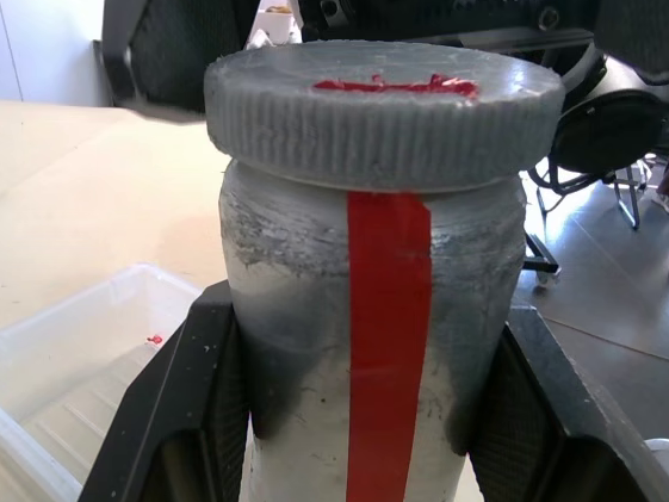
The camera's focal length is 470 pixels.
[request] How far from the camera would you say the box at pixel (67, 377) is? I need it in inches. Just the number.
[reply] 8.5
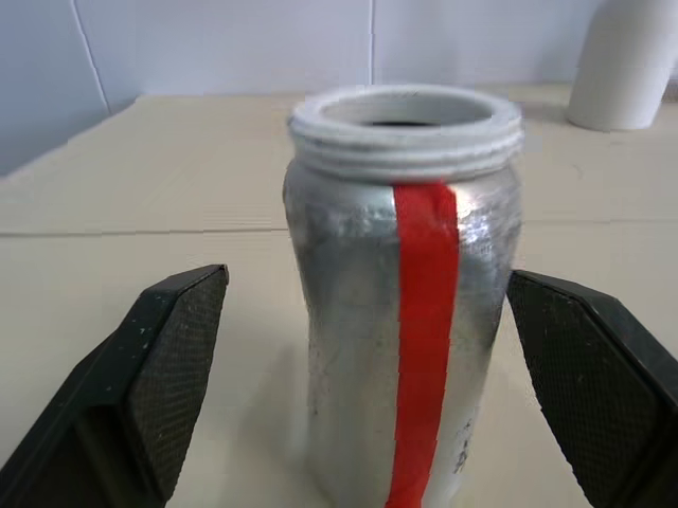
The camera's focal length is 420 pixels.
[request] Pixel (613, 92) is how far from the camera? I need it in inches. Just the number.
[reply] 15.4
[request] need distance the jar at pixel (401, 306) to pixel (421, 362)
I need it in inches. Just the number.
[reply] 0.5
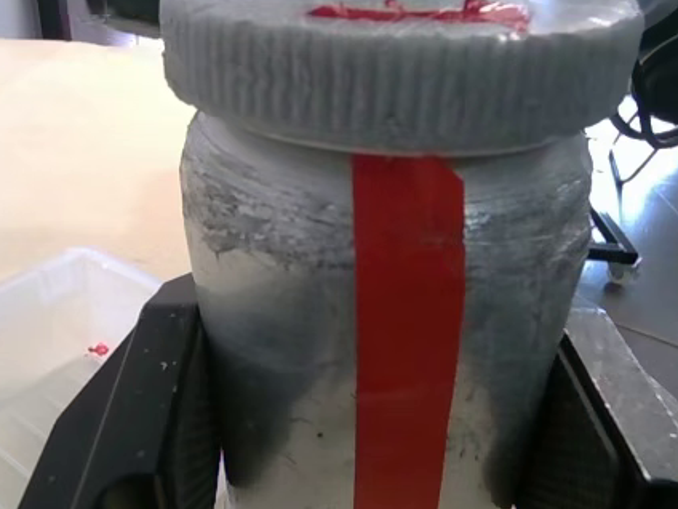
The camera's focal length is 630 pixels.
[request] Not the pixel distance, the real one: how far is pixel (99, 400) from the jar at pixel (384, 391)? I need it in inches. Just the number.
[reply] 1.2
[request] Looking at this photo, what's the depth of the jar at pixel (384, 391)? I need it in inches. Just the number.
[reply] 2.5
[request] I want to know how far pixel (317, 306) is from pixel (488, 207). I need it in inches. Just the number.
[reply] 0.7
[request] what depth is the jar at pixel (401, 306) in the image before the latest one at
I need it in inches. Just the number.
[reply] 2.8
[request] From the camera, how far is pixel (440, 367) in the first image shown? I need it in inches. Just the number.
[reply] 2.5
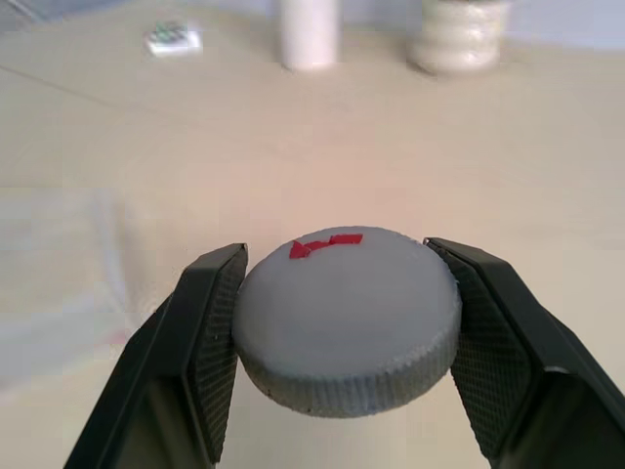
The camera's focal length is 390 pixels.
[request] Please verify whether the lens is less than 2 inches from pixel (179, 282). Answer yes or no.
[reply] No
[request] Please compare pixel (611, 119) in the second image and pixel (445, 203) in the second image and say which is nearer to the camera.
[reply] pixel (445, 203) in the second image
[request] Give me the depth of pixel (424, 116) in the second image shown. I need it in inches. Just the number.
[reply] 3.1
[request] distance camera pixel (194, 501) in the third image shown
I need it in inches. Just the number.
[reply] 2.8
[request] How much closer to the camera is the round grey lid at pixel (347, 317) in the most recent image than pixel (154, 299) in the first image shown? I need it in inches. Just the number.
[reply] 7.6
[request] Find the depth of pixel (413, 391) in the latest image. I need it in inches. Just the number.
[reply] 2.6
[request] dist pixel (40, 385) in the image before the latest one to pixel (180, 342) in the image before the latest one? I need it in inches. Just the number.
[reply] 7.3
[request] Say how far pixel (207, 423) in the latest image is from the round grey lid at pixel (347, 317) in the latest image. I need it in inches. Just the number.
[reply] 1.2
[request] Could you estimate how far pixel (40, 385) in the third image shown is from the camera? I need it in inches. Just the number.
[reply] 9.0
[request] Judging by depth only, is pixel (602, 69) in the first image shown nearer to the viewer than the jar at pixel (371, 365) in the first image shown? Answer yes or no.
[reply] No
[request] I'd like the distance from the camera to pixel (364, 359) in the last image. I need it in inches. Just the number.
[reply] 2.5
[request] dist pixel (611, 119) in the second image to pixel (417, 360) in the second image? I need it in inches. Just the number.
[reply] 16.7
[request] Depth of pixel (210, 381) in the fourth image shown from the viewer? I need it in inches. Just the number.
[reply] 2.6
